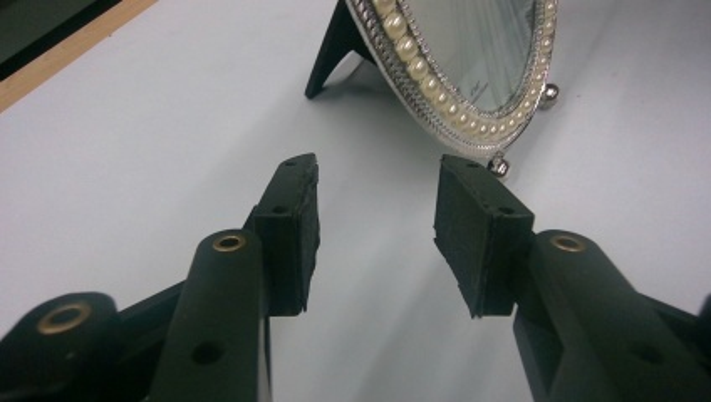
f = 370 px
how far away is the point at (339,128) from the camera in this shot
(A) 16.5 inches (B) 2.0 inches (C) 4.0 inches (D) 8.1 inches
(D) 8.1 inches
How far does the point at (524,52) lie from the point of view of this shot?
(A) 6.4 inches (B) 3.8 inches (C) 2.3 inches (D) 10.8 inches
(A) 6.4 inches
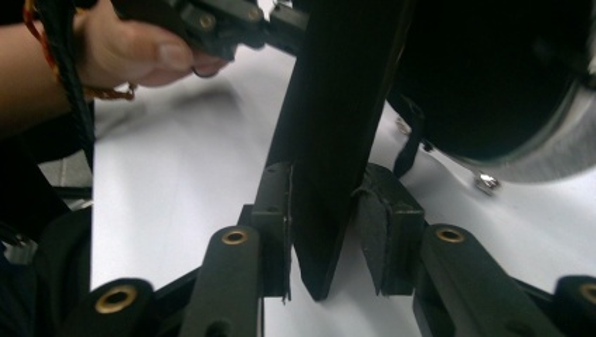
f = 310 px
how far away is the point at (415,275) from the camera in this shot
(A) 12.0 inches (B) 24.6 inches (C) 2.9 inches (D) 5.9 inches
(C) 2.9 inches
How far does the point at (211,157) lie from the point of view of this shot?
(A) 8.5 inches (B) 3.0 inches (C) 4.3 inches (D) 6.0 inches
(A) 8.5 inches
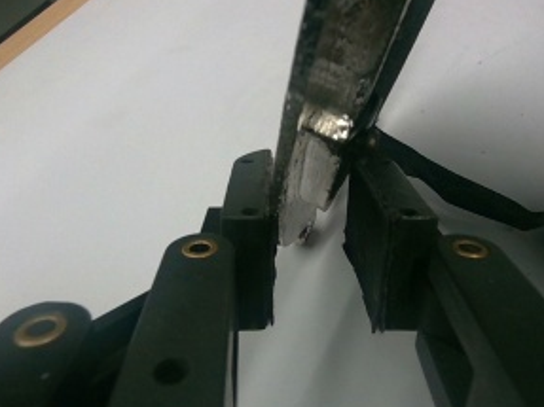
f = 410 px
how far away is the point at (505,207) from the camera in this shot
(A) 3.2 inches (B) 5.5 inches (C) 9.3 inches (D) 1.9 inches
(B) 5.5 inches
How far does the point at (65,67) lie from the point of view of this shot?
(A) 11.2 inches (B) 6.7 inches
(A) 11.2 inches
